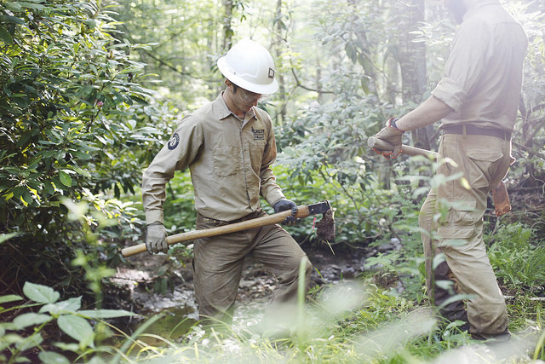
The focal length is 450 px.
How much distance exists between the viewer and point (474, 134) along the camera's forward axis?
2828mm

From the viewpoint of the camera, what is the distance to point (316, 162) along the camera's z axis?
4.68 m

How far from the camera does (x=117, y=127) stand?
3.69m

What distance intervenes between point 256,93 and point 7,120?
1736mm

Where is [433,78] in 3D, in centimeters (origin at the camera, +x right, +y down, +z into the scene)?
(222, -142, 619)

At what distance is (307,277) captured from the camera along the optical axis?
3.18 meters

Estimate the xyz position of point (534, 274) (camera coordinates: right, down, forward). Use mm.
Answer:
(2087, 740, 3572)

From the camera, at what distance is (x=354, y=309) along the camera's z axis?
3.68 m

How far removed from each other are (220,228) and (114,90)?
138cm

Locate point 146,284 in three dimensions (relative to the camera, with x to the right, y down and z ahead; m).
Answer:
(-1.45, 1.17, 5.12)

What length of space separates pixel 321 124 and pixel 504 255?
238cm

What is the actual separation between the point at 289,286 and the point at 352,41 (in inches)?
124

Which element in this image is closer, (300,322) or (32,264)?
(300,322)

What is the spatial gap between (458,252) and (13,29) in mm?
3147

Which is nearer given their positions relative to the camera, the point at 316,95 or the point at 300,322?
the point at 300,322

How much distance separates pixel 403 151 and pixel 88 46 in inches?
100

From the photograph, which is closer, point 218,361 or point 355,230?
point 218,361

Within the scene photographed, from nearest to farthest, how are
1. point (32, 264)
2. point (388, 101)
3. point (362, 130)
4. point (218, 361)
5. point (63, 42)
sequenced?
point (218, 361)
point (63, 42)
point (32, 264)
point (362, 130)
point (388, 101)

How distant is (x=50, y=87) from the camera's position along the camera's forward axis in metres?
3.15

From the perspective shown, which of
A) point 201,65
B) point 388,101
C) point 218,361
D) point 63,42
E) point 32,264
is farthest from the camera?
point 201,65

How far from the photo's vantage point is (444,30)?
4.83 meters

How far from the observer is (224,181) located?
3143 mm

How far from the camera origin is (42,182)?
10.1ft
